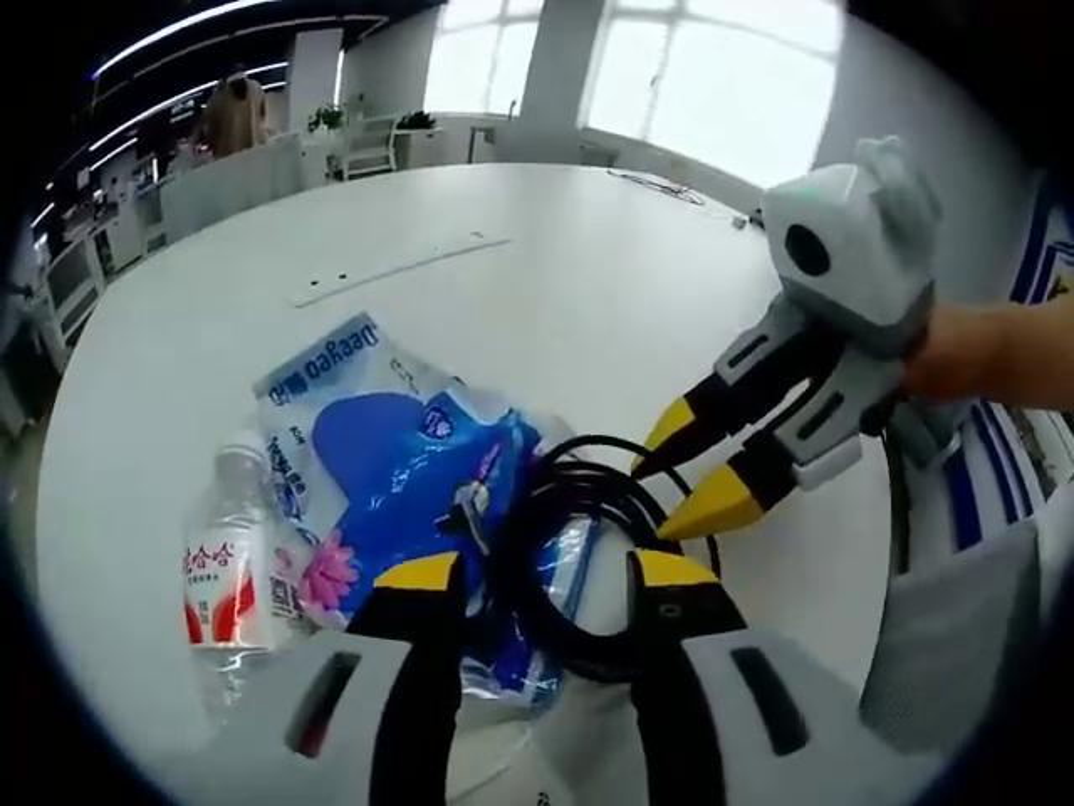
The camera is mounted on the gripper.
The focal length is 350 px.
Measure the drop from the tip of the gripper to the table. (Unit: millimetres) 50 mm
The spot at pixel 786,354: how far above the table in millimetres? 106 mm
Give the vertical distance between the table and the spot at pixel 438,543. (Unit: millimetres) 39 mm
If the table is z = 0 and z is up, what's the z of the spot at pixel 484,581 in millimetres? 38 mm
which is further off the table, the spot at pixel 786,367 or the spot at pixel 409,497 the spot at pixel 786,367
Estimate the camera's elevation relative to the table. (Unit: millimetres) 173 mm
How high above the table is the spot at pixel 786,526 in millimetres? 0 mm
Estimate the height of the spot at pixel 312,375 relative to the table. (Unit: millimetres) 18 mm
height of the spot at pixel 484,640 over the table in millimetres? 33 mm
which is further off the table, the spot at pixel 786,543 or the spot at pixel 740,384 the spot at pixel 740,384
